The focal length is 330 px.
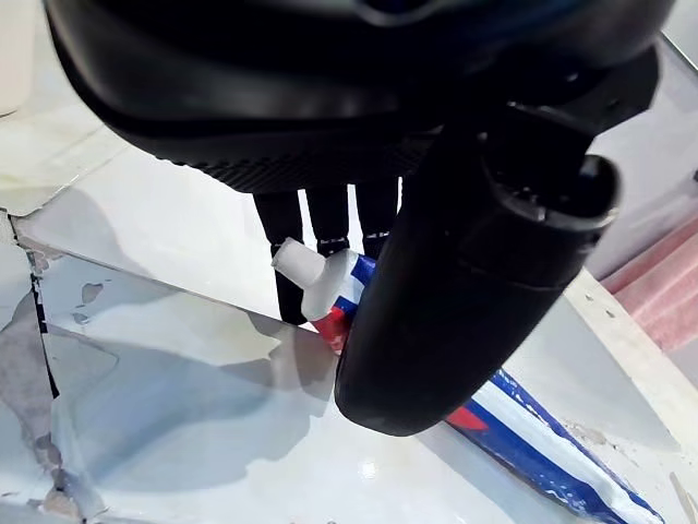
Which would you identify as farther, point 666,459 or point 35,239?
point 666,459

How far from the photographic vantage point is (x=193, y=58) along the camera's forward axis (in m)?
0.046

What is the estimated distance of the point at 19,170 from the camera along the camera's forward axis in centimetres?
16.4

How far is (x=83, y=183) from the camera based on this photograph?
0.183 meters

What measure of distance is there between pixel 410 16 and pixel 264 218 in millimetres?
91

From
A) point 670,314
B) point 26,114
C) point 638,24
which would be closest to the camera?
point 638,24

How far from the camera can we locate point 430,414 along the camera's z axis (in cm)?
7.3

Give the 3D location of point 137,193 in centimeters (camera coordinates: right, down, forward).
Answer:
(-14.0, -4.9, 20.3)

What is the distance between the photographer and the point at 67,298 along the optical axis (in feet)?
0.421

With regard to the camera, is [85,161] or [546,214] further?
[85,161]

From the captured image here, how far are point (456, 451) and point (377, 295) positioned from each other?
0.442ft

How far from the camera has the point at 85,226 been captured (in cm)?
16.5

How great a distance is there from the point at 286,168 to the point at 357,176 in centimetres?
1.7

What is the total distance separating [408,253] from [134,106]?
0.050 m

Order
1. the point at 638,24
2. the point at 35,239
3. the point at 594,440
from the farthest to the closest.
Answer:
the point at 594,440
the point at 35,239
the point at 638,24

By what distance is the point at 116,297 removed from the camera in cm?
14.1

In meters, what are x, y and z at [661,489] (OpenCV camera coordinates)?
(0.242, 0.177, 0.275)

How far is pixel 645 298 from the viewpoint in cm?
70.2

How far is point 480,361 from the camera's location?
62mm

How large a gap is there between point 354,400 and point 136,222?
0.177 m

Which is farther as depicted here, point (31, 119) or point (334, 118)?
point (31, 119)

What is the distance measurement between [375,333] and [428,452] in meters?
0.117

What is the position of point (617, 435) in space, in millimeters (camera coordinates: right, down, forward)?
(229, 146, 308)
